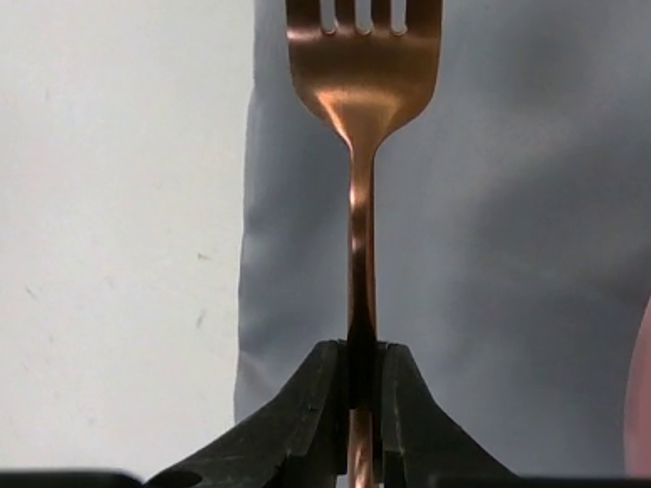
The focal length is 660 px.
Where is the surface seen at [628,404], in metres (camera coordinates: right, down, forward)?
(0.069, 0.037, 0.142)

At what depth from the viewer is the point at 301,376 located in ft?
0.399

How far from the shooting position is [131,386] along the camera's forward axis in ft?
0.969

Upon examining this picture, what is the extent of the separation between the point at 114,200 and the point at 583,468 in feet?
0.660

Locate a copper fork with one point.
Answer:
[363, 129]

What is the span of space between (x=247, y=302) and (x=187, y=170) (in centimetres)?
5.4

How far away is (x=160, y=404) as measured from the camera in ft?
0.937

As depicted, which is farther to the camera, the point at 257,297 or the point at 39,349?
the point at 39,349

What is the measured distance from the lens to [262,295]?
22.1cm

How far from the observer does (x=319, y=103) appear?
12.5 centimetres

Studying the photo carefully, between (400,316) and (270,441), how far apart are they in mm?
110

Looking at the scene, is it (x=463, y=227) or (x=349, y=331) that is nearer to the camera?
(x=349, y=331)

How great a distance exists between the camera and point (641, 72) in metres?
0.142

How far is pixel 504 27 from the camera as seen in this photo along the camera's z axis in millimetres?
160

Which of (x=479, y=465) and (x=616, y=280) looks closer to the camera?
(x=479, y=465)

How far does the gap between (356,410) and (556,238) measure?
6.8cm

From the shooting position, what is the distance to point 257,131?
21.5 centimetres

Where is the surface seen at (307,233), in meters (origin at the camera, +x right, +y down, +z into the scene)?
(-0.005, -0.003, 0.205)
